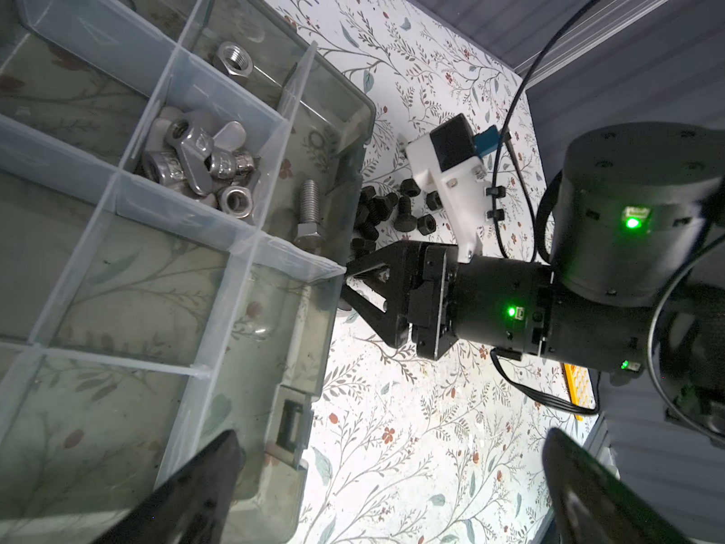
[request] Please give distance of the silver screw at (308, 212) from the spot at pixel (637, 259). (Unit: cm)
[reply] 20.7 centimetres.
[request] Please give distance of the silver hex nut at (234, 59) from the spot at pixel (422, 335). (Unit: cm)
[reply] 23.2 centimetres.
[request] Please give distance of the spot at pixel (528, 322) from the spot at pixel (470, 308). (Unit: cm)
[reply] 3.5 centimetres.
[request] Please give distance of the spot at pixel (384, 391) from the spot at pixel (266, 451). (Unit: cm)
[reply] 11.1 centimetres.
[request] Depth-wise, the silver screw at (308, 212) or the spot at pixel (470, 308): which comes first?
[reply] The spot at pixel (470, 308).
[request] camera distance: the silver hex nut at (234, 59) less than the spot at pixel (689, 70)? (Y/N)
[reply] Y.
